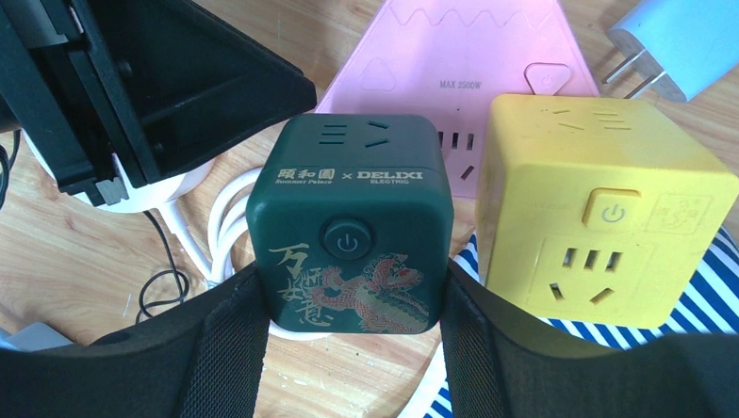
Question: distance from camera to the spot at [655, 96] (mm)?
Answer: 183 mm

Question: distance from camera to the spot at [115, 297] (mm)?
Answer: 281 mm

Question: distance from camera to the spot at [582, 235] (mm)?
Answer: 114 mm

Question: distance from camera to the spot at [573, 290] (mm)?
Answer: 123 mm

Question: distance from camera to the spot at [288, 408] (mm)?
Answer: 286 mm

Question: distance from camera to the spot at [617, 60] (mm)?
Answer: 181 mm

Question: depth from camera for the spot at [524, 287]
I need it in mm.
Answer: 125 mm

